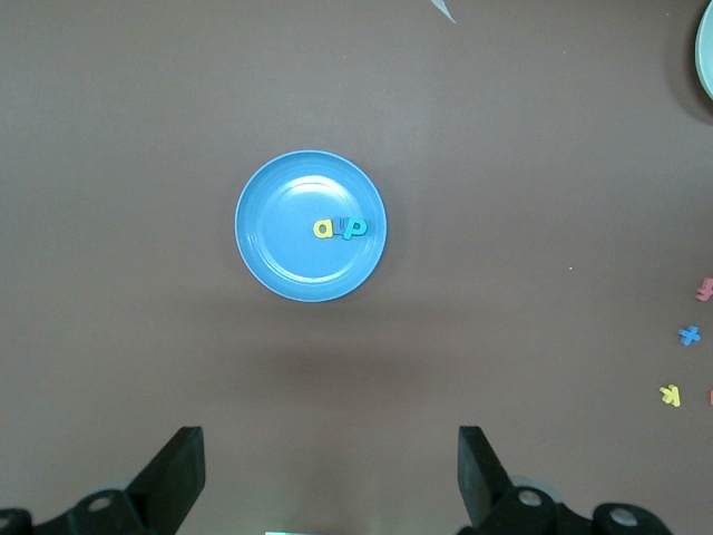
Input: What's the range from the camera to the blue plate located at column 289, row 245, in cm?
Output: Around 58.3cm.
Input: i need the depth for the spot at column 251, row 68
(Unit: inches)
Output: I'd say 21.7in.
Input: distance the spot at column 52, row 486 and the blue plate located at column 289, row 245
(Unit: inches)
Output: My estimate is 20.1in.
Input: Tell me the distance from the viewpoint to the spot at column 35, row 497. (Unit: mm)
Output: The camera is 642mm from the spot at column 35, row 497.
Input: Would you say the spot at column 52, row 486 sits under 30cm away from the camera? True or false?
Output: false
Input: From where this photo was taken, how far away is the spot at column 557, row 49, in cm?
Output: About 55.7cm.
